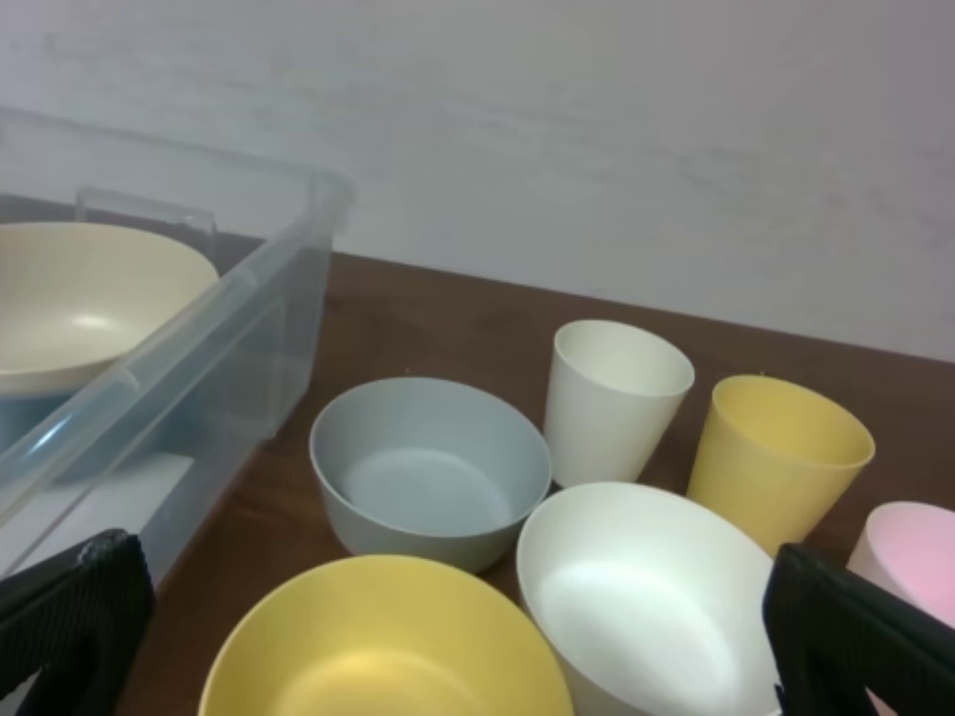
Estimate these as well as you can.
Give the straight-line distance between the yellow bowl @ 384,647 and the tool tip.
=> 7.5 in
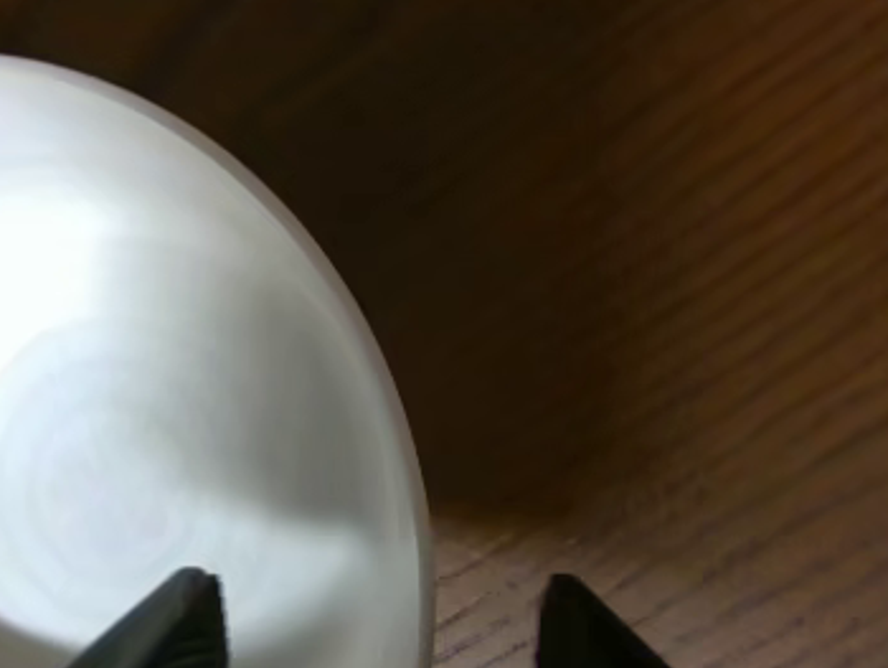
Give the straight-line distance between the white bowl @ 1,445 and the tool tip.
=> 3.3 in
